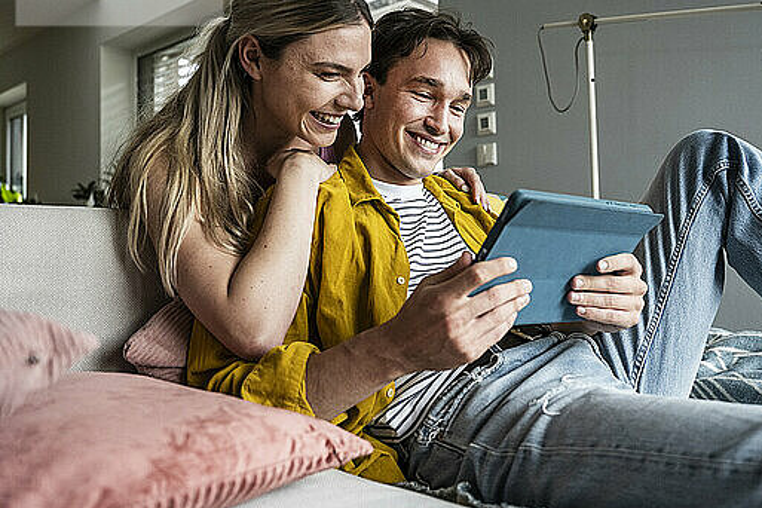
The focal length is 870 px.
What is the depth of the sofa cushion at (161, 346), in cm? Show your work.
Opposite edges: (173, 301), (173, 382)
Real span ≈ 11.0 cm
Span in the image = 382 − 301 = 81 px
Distance from the camera = focal length × real span ÷ span in the image = 870 × 11.0 ÷ 81 = 118.1 cm
